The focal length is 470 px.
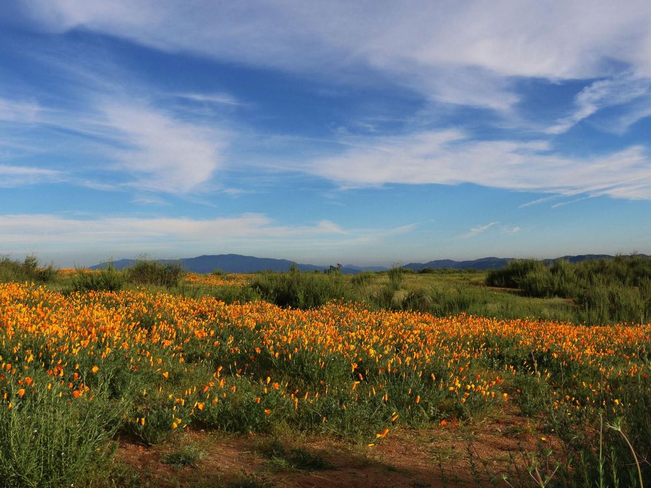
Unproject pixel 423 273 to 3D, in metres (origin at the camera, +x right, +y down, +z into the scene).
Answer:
(5.83, 1.76, 27.98)

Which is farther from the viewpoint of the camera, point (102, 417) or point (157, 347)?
point (157, 347)

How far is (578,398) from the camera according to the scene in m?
5.97

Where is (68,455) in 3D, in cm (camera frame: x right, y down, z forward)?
(-183, 150, 335)

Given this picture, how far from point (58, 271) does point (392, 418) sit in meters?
19.5

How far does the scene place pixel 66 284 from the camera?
14.6 metres

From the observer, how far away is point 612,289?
1520 centimetres

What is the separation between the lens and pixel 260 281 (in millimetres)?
14797

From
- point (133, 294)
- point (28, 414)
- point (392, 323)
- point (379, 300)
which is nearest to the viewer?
point (28, 414)

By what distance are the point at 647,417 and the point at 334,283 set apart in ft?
37.4

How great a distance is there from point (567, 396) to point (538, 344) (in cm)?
299

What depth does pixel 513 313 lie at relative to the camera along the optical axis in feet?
41.1

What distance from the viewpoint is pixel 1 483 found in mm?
3113

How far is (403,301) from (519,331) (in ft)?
17.1

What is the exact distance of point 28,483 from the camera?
3.15 meters

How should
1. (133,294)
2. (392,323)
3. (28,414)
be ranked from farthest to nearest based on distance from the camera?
(133,294)
(392,323)
(28,414)

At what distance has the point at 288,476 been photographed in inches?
146

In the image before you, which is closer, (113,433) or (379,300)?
(113,433)

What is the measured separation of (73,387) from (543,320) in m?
11.2

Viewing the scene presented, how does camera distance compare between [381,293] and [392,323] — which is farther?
[381,293]

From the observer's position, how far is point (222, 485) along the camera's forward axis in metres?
3.44

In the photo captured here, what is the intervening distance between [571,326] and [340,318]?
16.3 ft

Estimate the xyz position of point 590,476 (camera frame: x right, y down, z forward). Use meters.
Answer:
(1.59, 1.40, 2.82)
